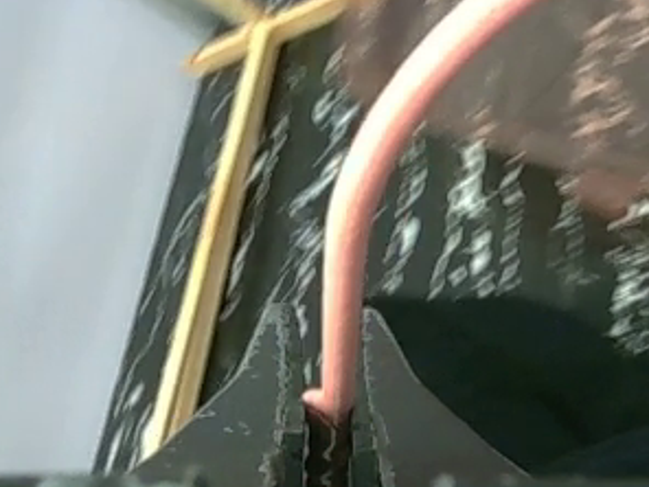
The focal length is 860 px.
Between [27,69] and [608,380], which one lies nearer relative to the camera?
[608,380]

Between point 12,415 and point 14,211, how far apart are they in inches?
7.60

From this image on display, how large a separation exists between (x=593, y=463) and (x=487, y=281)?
183mm

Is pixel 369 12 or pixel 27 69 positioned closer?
pixel 369 12

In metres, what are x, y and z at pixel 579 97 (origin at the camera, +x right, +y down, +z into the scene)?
(0.183, -0.105, 0.608)

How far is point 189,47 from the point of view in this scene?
1.008 m

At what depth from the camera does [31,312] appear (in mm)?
835

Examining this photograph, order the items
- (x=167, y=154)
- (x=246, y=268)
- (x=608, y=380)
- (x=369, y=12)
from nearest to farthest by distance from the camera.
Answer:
(x=608, y=380)
(x=369, y=12)
(x=246, y=268)
(x=167, y=154)

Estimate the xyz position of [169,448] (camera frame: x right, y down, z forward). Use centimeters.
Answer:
(-1.6, 2.1, 9.0)

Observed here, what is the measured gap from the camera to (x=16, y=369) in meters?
0.819

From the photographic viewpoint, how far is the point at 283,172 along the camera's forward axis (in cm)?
81.1

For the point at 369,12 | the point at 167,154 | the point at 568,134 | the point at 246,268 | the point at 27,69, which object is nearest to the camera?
the point at 568,134

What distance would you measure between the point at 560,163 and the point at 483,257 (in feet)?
0.504

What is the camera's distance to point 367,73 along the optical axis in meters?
0.625

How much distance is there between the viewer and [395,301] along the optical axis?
1.915 feet

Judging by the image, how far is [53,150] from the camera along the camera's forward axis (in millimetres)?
870

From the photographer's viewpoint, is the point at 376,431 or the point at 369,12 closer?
the point at 376,431

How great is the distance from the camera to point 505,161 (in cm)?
63.4

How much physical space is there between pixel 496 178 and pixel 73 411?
19.11 inches

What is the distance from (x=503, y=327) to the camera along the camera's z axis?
0.511 meters

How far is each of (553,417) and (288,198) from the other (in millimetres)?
384

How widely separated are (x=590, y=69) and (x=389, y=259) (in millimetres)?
208

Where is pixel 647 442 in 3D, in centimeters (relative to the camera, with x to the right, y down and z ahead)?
(16.7, 10.2, 44.2)
